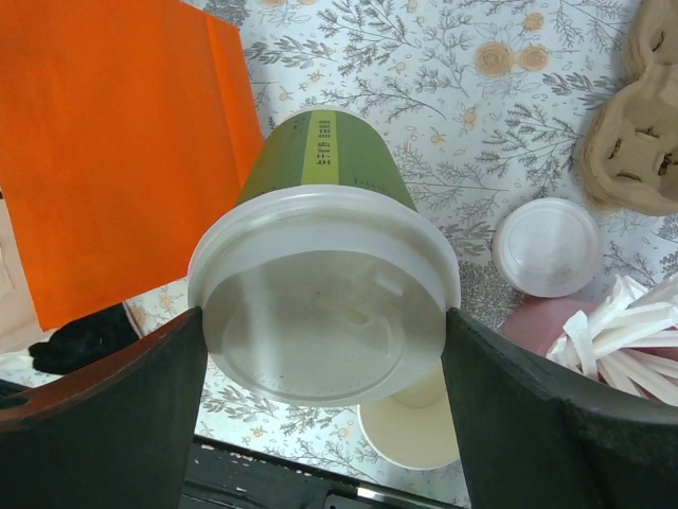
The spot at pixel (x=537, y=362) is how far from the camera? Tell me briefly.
Along the camera's viewing axis, the spot at pixel (x=537, y=362) is 3.9 inches out.
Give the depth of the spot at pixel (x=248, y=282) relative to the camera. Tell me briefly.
The spot at pixel (x=248, y=282) has a depth from the camera of 5.0 inches.
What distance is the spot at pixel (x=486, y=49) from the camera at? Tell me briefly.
In camera coordinates, the spot at pixel (x=486, y=49) has a depth of 19.4 inches.
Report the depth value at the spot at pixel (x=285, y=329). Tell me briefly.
Measured from the camera, the spot at pixel (x=285, y=329) is 5.3 inches away.
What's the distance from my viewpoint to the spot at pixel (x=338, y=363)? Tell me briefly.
Measured from the camera, the spot at pixel (x=338, y=363) is 5.6 inches away.
